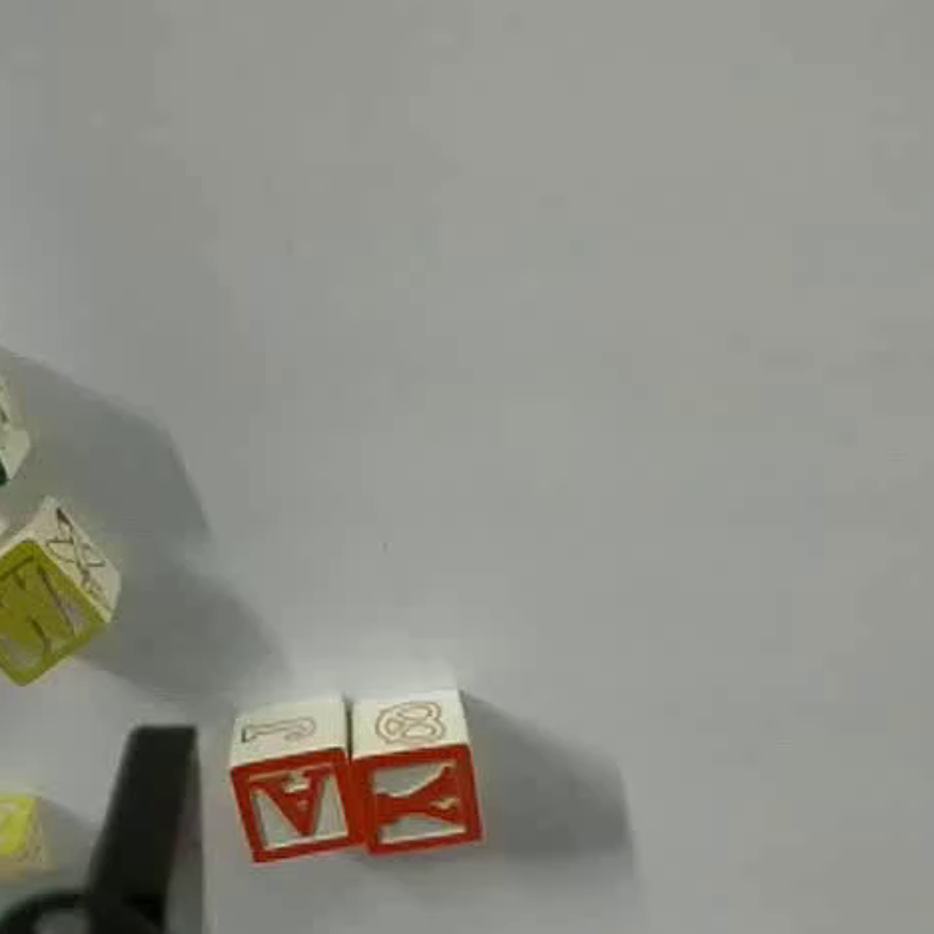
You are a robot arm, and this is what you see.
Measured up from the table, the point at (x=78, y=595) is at 27 mm.
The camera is 355 mm above the table.
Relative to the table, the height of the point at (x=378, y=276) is 0 mm.
